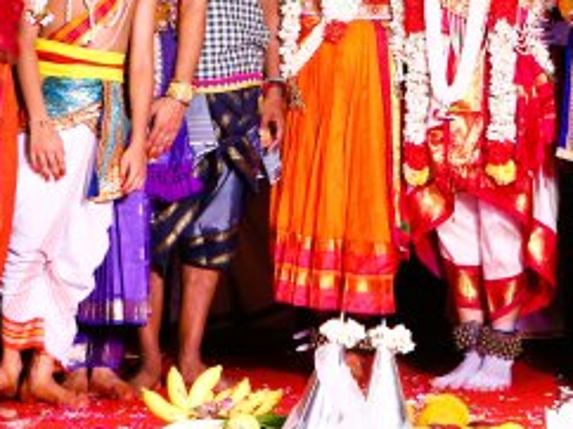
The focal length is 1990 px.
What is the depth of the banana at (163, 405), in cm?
453.5
